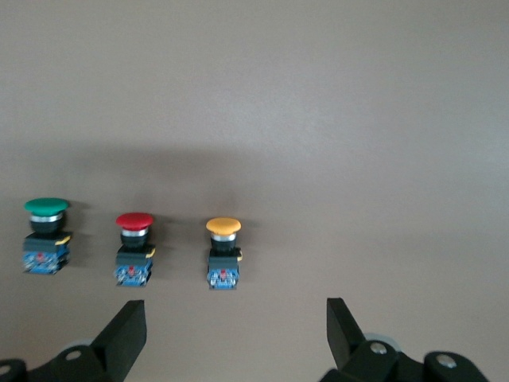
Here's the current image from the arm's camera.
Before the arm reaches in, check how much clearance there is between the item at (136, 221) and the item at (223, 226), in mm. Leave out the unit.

60

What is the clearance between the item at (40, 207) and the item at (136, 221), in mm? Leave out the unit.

59

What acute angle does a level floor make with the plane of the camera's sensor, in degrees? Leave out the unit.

11

